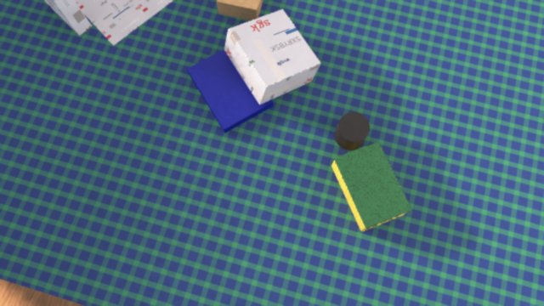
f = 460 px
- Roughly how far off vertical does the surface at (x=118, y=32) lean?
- 90°
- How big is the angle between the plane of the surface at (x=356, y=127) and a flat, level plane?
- 0°
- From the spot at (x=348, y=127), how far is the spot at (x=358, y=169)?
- 5.9cm
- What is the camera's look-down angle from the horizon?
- 73°
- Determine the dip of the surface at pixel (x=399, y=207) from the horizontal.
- 0°
